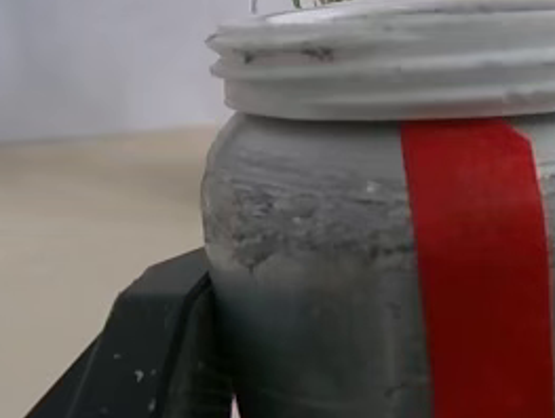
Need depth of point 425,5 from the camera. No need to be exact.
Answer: 7 cm
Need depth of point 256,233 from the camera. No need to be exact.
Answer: 7 cm
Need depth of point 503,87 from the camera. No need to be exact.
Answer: 7 cm
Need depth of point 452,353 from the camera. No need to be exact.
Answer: 6 cm
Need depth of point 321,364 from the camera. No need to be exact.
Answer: 7 cm
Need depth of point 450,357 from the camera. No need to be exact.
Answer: 6 cm
